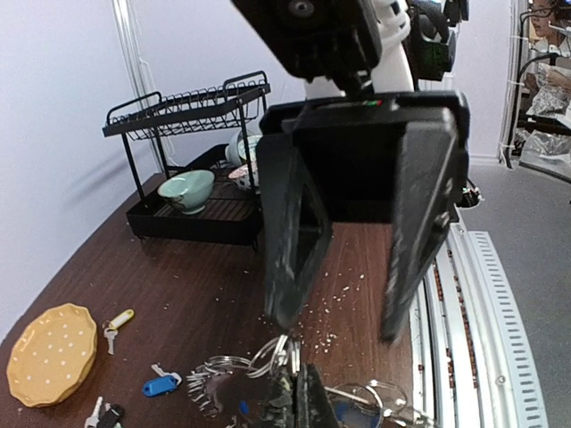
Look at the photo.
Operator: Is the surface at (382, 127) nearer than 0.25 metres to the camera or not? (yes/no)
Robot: yes
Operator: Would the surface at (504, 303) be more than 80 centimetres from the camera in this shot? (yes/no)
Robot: no
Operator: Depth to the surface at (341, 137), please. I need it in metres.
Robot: approx. 0.121 metres
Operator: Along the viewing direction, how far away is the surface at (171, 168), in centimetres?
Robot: approx. 66.9 centimetres
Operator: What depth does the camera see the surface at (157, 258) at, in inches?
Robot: approx. 20.6 inches
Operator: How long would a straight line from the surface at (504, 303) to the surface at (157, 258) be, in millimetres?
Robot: approx. 583 millimetres
